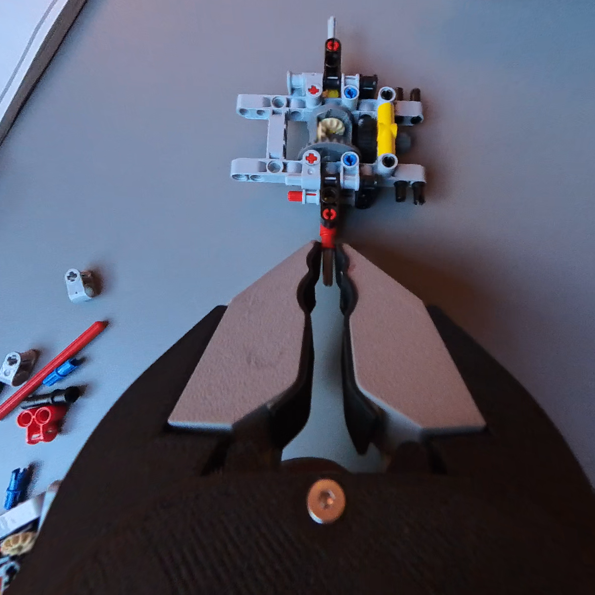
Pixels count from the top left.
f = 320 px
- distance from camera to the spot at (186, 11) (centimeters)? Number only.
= 17.8
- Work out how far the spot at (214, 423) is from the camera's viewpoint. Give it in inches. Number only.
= 2.7
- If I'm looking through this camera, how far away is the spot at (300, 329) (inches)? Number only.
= 3.5
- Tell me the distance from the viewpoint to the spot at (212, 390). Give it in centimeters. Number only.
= 7.5
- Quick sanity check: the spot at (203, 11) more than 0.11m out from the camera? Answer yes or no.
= Yes
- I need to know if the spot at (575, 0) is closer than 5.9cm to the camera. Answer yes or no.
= No
